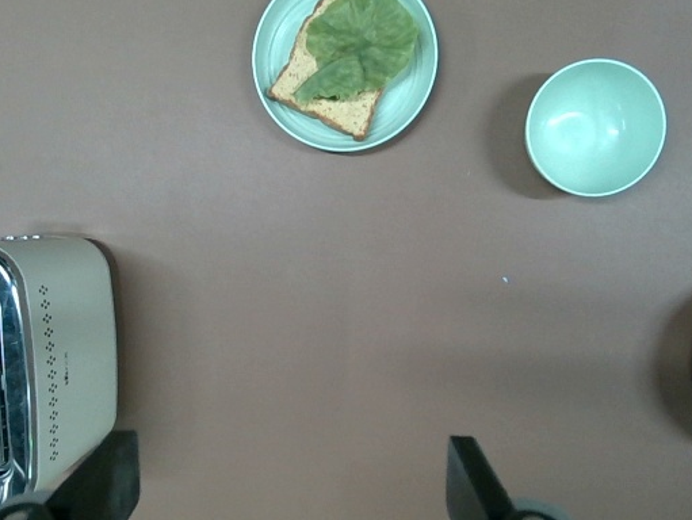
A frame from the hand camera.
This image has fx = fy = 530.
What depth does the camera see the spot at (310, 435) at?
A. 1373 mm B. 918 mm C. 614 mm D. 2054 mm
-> C. 614 mm
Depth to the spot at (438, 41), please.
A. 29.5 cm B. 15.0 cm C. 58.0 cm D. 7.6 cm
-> C. 58.0 cm
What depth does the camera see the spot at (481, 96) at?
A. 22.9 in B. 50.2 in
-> A. 22.9 in
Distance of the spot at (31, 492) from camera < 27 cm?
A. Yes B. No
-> B. No
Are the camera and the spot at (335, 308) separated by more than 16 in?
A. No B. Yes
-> B. Yes
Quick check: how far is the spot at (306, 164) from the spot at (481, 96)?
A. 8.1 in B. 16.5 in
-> A. 8.1 in
